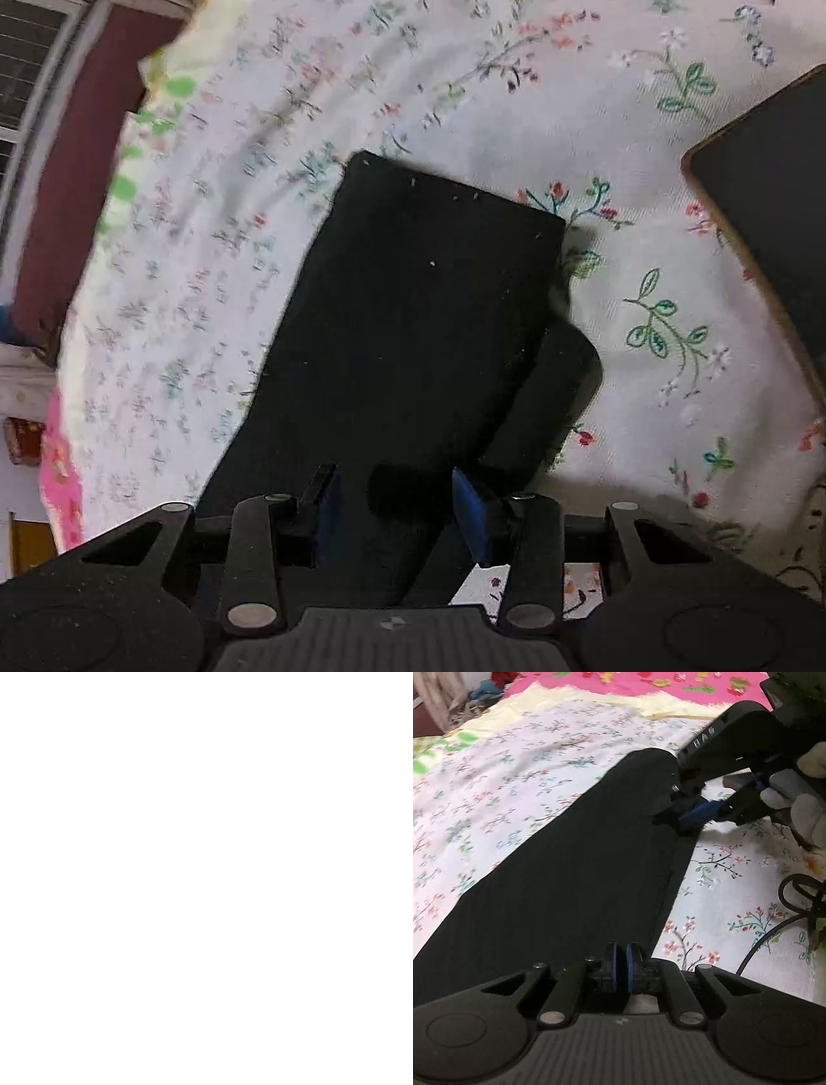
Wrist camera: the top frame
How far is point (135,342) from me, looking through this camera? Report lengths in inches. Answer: 18.0 inches.
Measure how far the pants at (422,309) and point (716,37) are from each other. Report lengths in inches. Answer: 5.2 inches.
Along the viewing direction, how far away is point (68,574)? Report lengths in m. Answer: 0.051 meters.
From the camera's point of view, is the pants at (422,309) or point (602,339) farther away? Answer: The pants at (422,309).
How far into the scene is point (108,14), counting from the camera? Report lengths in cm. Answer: 122.3 centimeters.
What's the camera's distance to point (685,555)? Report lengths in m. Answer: 0.068 meters.
